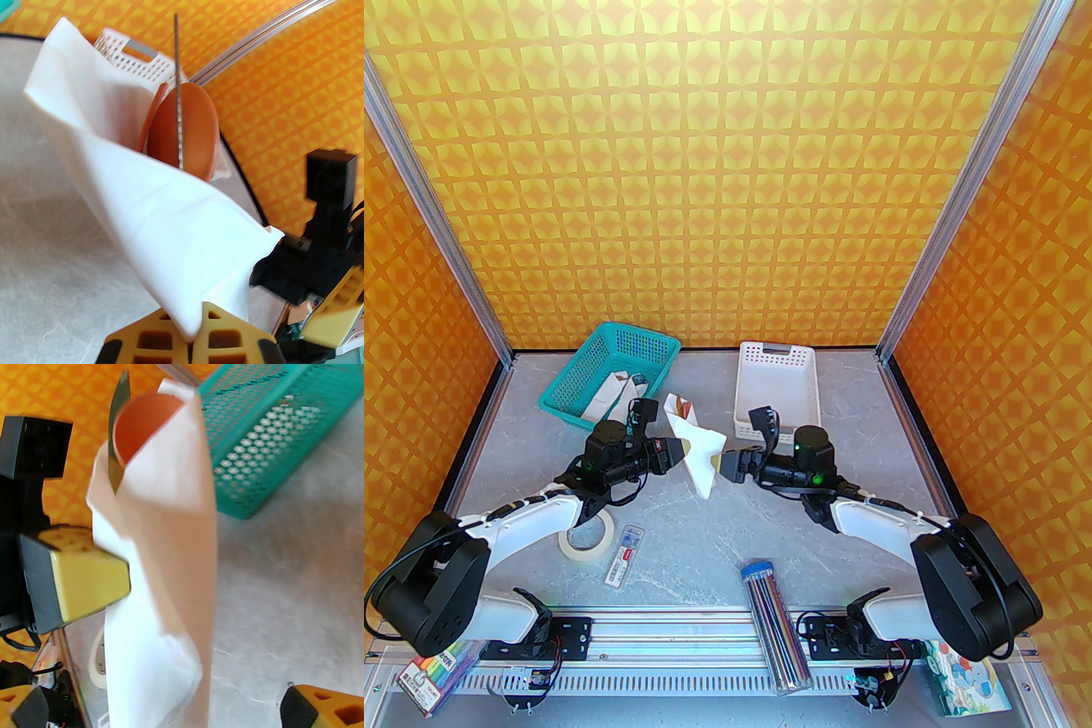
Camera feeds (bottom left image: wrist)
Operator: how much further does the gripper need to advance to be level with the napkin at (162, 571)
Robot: 50 millimetres.
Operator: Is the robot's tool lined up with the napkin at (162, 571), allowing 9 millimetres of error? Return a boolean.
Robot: False
